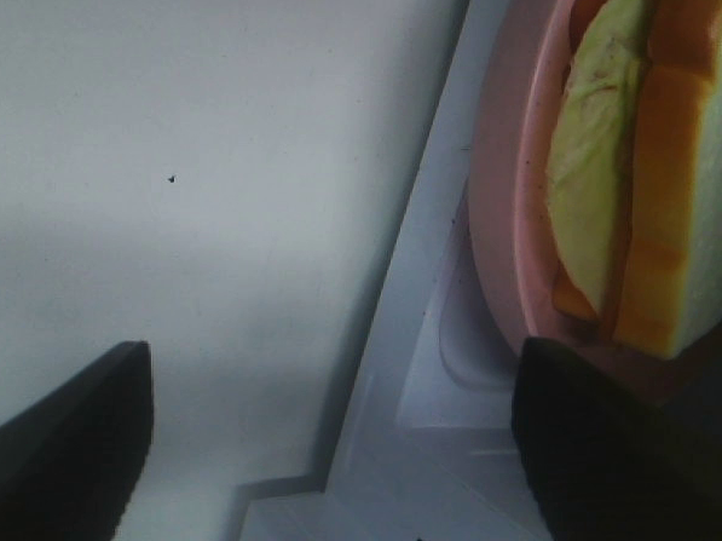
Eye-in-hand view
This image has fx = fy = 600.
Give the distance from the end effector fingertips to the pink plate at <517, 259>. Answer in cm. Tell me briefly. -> About 9.8 cm from the pink plate at <517, 259>.
